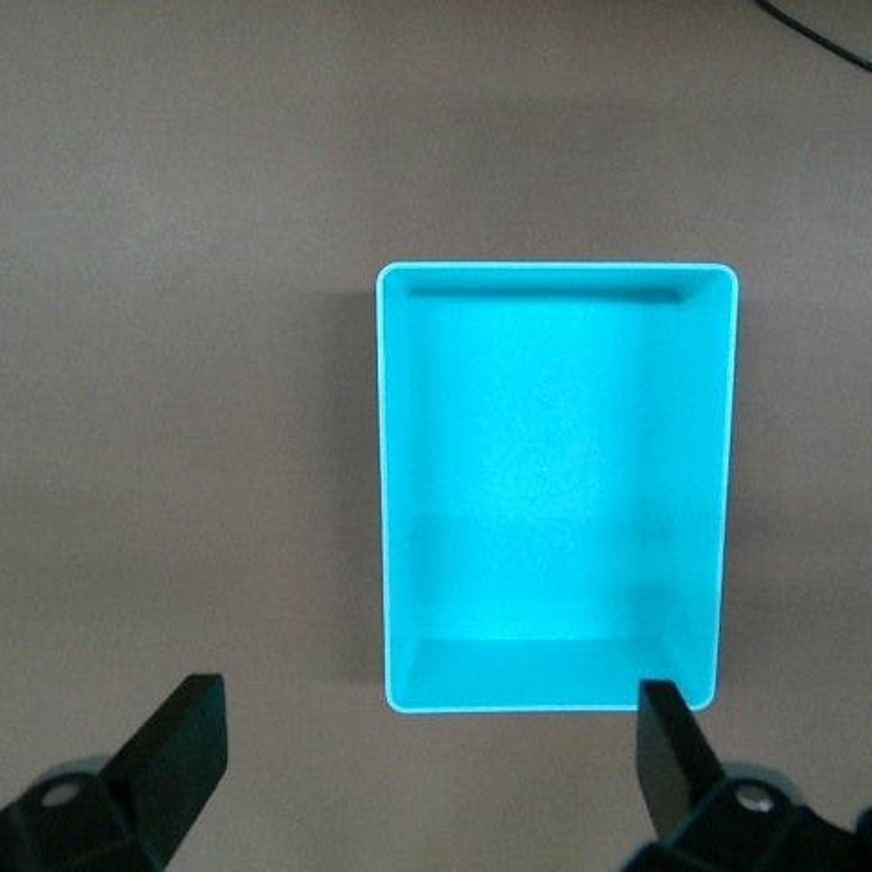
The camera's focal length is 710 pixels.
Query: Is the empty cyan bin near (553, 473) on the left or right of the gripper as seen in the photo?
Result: For the empty cyan bin near (553, 473), it's right.
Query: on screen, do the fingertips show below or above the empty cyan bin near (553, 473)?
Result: The fingertips appear below the empty cyan bin near (553, 473) in the photo.
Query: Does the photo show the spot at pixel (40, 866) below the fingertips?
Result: Yes.
